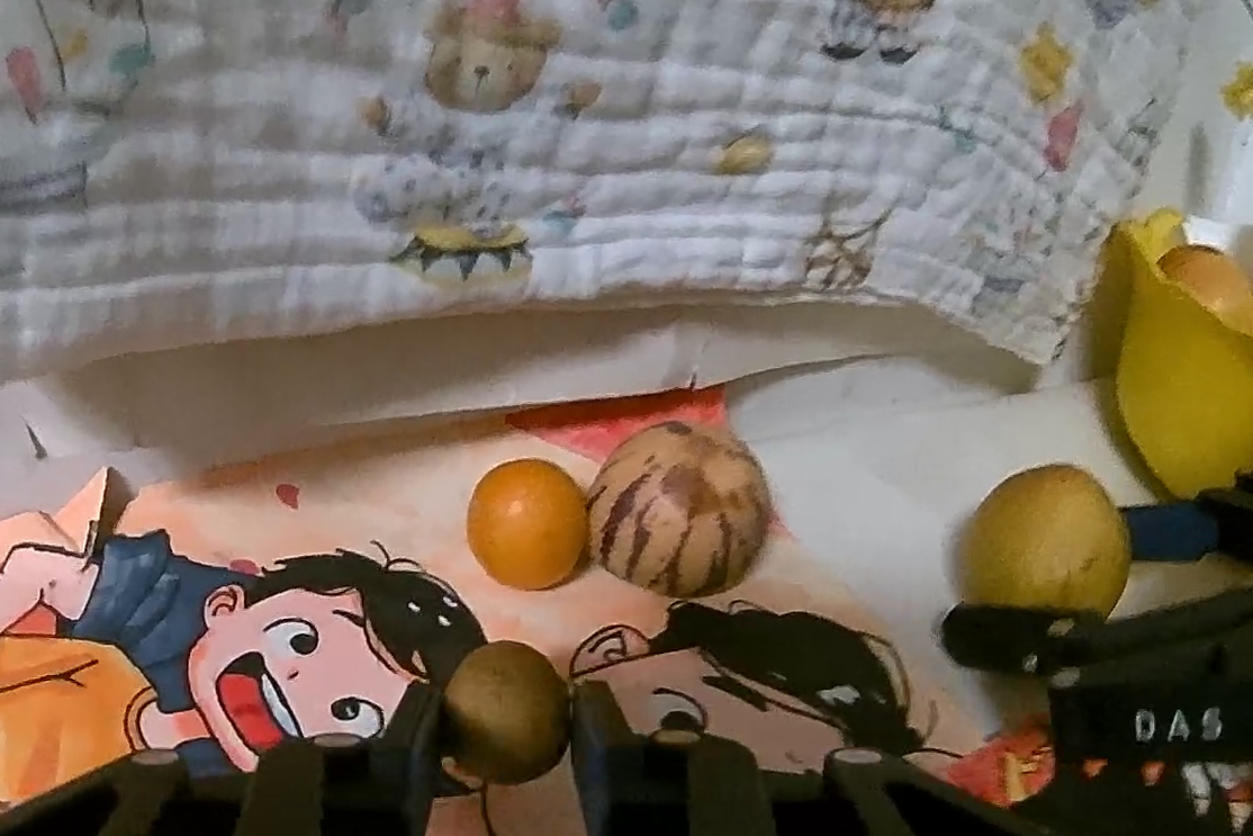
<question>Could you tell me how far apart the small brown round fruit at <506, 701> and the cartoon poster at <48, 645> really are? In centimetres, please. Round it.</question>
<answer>about 13 centimetres</answer>
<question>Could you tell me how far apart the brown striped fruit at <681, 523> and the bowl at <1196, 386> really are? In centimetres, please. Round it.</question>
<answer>about 24 centimetres</answer>
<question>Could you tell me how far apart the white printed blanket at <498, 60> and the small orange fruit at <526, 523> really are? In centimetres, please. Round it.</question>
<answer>about 12 centimetres</answer>
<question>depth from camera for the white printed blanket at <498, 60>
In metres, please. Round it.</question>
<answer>about 0.17 metres</answer>
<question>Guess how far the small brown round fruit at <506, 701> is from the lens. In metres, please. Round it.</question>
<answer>about 0.16 metres</answer>
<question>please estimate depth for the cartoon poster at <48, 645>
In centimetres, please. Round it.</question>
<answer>about 20 centimetres</answer>
